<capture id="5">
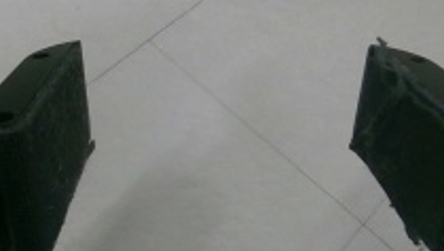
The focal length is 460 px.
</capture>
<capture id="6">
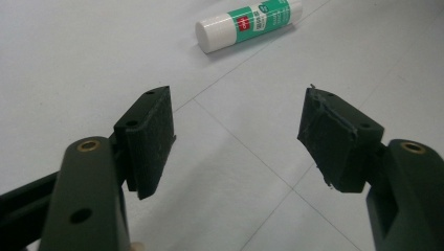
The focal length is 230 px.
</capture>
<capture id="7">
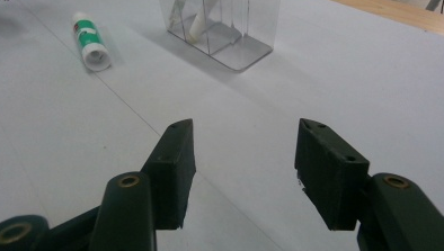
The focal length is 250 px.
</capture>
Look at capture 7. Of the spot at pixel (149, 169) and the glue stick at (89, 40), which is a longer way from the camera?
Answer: The glue stick at (89, 40)
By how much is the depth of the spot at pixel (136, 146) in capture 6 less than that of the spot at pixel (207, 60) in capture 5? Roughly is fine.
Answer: 83 mm
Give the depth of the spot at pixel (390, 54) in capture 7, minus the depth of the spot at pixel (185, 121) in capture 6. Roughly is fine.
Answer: 93 mm
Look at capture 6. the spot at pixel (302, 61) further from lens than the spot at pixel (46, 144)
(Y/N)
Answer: Y
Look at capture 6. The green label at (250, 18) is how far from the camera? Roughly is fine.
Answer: 183 mm
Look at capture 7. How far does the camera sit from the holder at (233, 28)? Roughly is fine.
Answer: 209 mm
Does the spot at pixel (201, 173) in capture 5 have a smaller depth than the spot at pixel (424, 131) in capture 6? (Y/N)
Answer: Y
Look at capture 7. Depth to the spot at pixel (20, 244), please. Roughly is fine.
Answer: 50 mm
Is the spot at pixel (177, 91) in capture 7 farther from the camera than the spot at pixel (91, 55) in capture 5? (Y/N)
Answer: Y
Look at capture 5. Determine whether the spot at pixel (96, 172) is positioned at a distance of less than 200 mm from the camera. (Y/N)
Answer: Y
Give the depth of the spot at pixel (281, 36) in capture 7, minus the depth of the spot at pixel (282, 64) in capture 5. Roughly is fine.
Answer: 119 mm
